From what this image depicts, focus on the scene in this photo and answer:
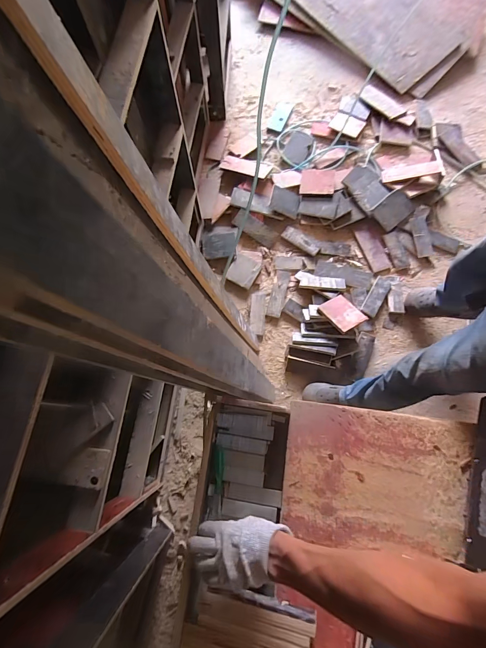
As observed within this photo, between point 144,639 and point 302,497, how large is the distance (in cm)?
88.5

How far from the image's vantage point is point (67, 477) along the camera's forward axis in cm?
64.9

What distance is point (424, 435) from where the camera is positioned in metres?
0.625

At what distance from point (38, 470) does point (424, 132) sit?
7.156 ft

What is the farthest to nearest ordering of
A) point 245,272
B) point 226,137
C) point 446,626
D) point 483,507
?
point 226,137 > point 245,272 > point 483,507 > point 446,626

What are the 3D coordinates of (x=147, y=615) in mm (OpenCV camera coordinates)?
(-314, 959, 1044)

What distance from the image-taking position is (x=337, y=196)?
4.926ft

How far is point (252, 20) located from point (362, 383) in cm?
226.2

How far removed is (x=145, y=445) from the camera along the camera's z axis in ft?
3.232

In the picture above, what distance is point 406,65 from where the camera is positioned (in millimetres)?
1832

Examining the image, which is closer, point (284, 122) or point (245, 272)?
point (245, 272)

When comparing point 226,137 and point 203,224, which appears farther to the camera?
point 226,137

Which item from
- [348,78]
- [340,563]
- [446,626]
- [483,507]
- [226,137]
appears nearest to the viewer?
[446,626]

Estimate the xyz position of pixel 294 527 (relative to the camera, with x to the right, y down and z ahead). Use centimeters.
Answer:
(9.5, 37.8, 58.8)

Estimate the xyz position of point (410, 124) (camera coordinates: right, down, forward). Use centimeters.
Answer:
(89.7, -106.8, 170.0)

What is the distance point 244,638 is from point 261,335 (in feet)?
3.175

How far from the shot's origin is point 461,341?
0.617 metres

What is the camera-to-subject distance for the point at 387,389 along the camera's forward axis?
0.846 meters

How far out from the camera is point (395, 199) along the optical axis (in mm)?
1499

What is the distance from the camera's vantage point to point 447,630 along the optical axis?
0.808ft

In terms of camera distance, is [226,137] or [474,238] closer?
[474,238]

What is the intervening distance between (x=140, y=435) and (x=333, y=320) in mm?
831

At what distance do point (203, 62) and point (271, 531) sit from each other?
2.175 m
